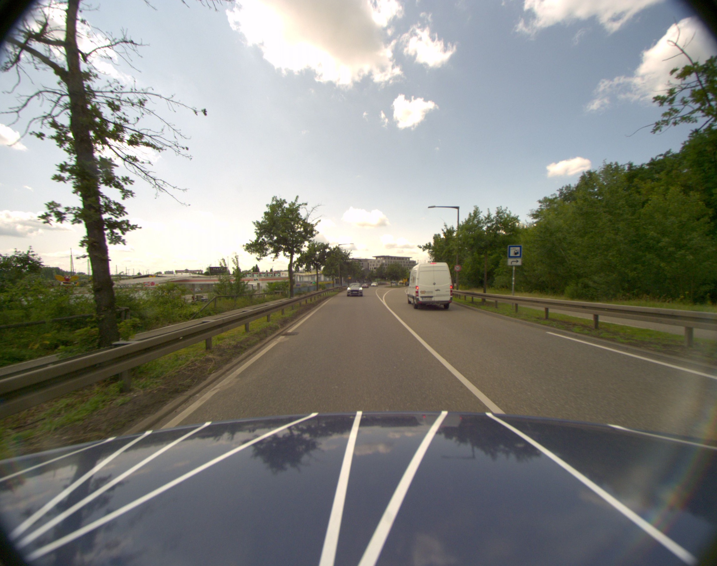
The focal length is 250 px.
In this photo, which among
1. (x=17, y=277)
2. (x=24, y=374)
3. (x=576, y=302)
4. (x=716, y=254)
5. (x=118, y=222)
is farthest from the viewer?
(x=576, y=302)

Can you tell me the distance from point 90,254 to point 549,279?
25051 mm

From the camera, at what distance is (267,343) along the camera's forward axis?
6.93m

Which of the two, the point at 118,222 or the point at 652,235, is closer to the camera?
the point at 118,222

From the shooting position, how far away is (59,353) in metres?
5.96

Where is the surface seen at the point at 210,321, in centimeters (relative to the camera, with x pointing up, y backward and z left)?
(-157, -1093, 647)

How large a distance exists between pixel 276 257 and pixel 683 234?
1959 cm

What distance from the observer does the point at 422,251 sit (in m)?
29.1

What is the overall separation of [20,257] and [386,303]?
17.5m

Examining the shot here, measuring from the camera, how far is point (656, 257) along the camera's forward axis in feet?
38.9

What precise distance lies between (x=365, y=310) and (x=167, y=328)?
9.35m

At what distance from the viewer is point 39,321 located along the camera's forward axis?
19.2 ft

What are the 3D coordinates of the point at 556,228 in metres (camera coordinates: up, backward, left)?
(3.97, -17.52, -13.65)

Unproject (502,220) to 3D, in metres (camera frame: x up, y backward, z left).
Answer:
(3.76, -14.49, -8.23)

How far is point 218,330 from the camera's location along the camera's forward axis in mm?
5110

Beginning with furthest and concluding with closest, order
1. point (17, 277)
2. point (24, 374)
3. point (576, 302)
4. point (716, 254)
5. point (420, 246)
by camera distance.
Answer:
point (420, 246)
point (576, 302)
point (716, 254)
point (17, 277)
point (24, 374)

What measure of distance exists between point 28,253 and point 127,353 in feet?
27.4

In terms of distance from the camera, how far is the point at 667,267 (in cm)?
1254

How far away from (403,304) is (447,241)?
1199 cm

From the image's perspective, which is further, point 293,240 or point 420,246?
point 420,246

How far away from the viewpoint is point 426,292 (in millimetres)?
11929

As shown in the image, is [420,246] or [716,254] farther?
[420,246]

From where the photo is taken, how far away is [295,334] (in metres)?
8.25
